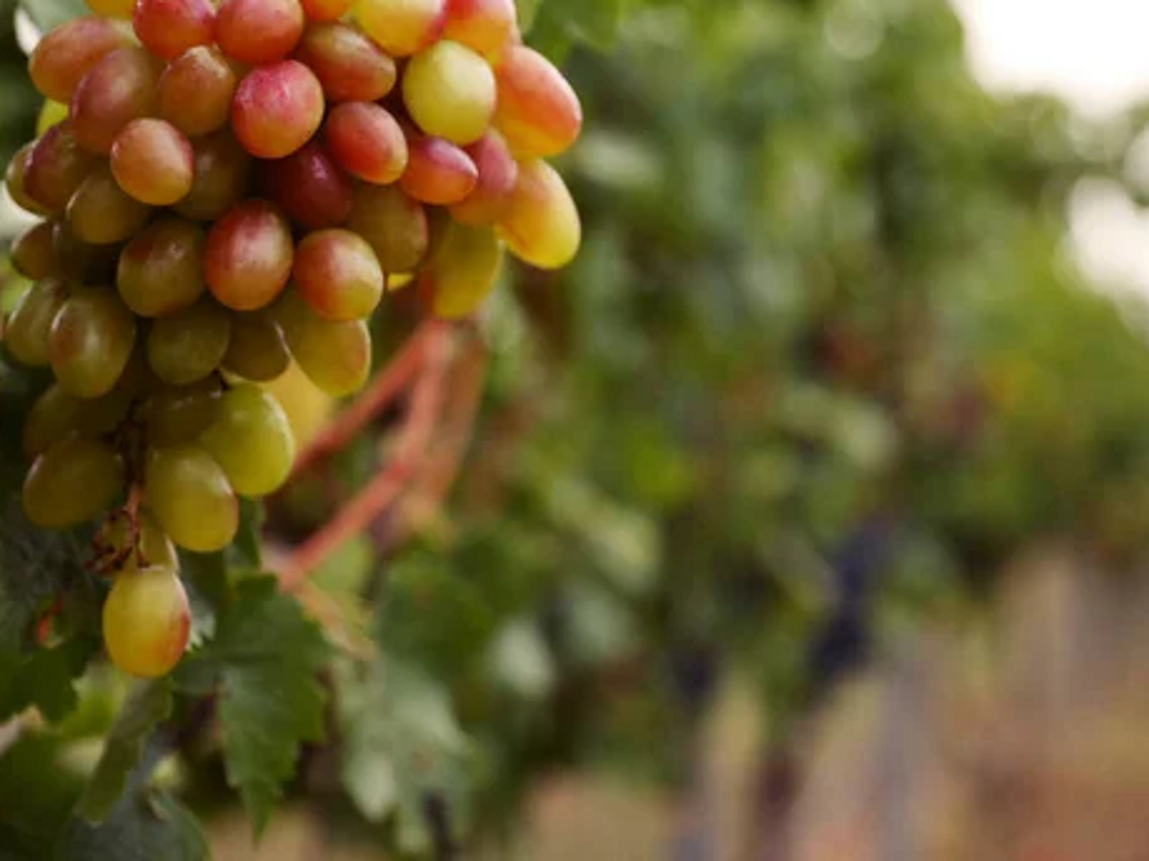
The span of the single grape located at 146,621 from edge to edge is 2.0 cm.
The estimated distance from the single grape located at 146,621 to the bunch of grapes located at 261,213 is 9.5 cm.
